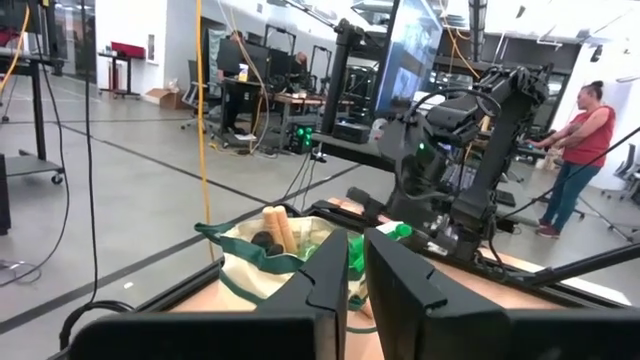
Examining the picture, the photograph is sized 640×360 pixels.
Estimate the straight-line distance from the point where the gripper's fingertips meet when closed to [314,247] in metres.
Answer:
0.323

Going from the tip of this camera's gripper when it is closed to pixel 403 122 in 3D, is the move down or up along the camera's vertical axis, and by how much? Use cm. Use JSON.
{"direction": "up", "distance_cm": 10.6}

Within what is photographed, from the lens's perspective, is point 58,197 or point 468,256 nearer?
point 468,256

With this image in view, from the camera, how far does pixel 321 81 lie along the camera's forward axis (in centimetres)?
550.4

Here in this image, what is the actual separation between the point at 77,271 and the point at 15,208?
0.911 metres

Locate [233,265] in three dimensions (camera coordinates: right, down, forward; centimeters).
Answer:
(-9.8, 9.0, 35.5)

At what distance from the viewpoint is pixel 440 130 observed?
0.494 m

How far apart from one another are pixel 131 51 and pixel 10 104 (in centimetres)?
283.1

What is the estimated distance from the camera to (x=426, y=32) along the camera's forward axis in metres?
1.255

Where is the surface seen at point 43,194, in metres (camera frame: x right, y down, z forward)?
(-2.044, 0.084, 2.343)

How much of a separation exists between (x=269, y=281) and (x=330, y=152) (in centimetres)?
87.8

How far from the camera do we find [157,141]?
13.330 feet

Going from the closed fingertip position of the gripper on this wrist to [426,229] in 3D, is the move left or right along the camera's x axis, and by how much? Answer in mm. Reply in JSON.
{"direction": "right", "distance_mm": 148}

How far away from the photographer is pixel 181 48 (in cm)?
572.7

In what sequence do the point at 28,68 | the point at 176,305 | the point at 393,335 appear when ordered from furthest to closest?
the point at 28,68 → the point at 176,305 → the point at 393,335

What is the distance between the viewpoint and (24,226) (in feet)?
6.377

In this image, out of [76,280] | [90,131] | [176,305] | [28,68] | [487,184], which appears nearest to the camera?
[176,305]

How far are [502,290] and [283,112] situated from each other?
4464 millimetres

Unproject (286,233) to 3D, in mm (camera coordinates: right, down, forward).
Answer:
(-49, 68, 438)

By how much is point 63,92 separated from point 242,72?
334.5cm

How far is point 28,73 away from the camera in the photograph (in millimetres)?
2270

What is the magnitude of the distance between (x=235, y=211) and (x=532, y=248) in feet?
9.111

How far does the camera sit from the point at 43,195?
232.8 centimetres

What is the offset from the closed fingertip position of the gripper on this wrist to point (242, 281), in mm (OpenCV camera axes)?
(-95, 85, 232)

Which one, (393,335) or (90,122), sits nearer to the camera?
(393,335)

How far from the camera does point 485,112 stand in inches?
20.36

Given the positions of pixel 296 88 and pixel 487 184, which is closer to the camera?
pixel 487 184
